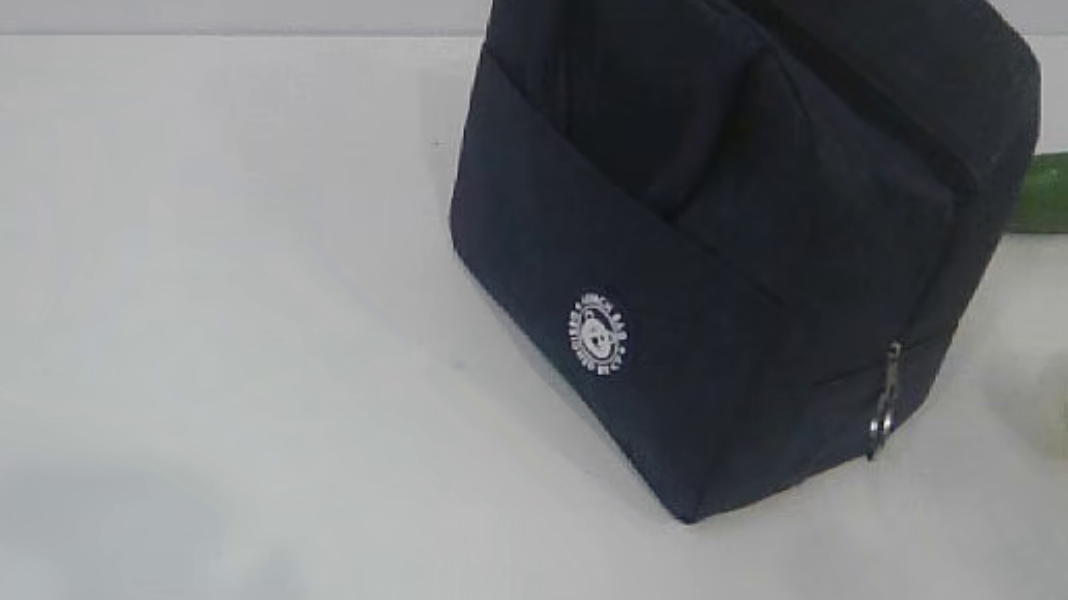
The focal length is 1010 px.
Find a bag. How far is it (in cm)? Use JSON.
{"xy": [737, 195], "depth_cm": 35.1}
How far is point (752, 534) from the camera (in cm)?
43.1
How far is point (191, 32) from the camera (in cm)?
66.4
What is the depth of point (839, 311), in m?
0.353
